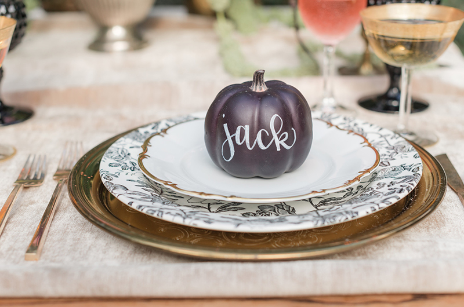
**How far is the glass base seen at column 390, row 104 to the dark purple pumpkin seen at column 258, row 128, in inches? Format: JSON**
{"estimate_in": 14.4}

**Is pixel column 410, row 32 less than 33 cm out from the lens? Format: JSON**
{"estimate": false}

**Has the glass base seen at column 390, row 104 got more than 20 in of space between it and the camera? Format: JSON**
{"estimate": true}

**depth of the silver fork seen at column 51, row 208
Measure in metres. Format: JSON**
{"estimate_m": 0.580}

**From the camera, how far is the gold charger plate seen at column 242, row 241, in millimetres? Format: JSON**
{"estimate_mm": 513}

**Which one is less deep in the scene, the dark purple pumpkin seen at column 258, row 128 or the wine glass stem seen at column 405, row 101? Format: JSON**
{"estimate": "dark purple pumpkin"}

